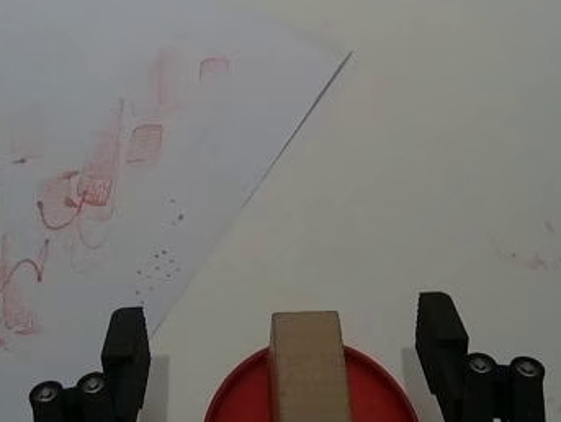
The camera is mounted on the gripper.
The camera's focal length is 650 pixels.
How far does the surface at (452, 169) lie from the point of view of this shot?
about 0.259 m
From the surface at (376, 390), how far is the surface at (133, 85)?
about 0.157 m
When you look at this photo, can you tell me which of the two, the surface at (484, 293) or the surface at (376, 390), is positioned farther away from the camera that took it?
the surface at (484, 293)
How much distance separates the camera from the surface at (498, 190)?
about 0.256 m
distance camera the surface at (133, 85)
about 0.270 m
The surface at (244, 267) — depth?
about 0.240 m
